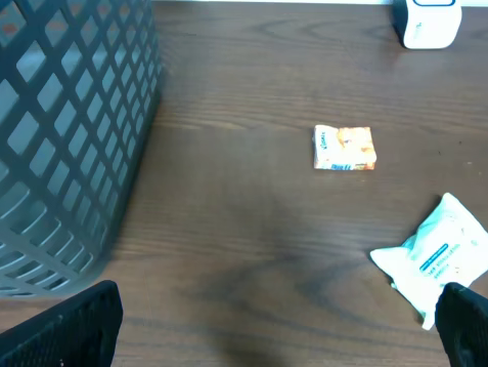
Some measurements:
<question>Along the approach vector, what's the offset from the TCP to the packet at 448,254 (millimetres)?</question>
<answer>193</answer>
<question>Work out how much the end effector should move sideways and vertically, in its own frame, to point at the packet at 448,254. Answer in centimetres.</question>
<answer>17.0 right; 13.6 down</answer>
